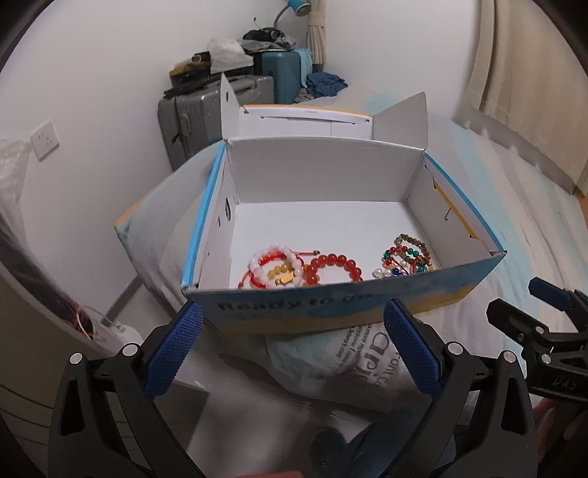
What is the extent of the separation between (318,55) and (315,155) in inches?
41.83

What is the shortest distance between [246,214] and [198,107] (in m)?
0.466

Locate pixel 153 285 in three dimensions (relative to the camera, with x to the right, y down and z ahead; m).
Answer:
(-0.246, 0.077, 0.341)

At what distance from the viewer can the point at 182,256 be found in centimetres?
31.8

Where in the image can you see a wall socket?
(45, 141)

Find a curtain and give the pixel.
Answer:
[529, 74]

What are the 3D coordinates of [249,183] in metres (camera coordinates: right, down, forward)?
(-0.069, -0.092, 0.347)

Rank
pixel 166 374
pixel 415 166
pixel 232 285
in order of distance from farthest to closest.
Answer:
pixel 415 166 > pixel 232 285 > pixel 166 374

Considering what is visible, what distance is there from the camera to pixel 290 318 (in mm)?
198

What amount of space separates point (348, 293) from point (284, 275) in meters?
0.122

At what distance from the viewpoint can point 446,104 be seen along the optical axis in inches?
34.86

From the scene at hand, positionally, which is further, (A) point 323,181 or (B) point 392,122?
(B) point 392,122

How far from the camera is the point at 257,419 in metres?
0.567

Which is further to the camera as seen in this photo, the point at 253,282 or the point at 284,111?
the point at 284,111

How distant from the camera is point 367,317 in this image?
226 mm

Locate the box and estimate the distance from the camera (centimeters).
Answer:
(331, 298), 17.4 centimeters

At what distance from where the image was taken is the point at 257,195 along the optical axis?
1.202 feet

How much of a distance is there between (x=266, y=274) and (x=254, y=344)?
9.7 cm

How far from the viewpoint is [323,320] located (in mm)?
213

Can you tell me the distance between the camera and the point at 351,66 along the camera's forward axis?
3.254ft
